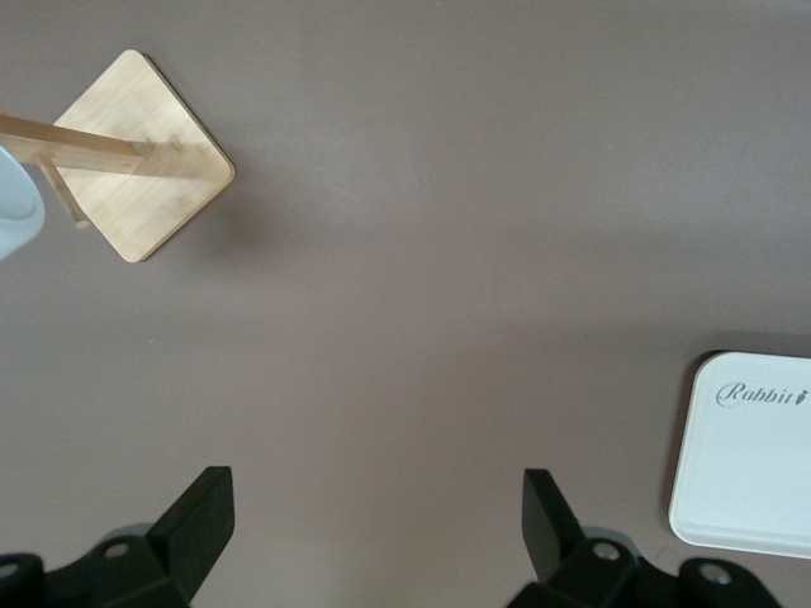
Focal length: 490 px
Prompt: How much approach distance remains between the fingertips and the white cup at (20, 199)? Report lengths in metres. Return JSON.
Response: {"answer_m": 0.125}

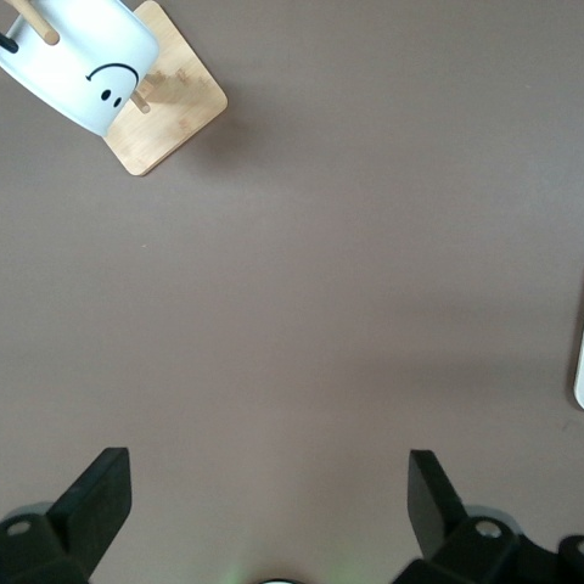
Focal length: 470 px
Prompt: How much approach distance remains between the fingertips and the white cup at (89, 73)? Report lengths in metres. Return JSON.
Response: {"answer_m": 0.186}

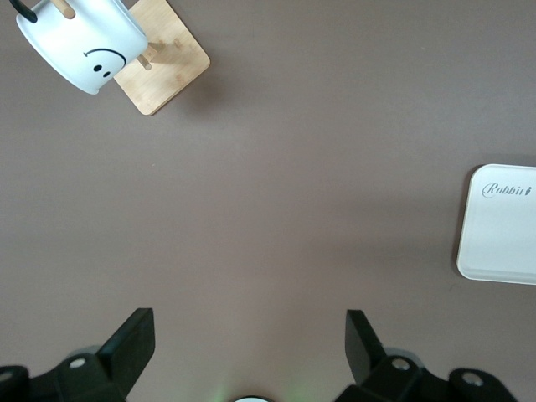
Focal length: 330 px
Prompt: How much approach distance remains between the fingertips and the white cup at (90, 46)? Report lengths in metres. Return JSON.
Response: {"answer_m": 0.169}

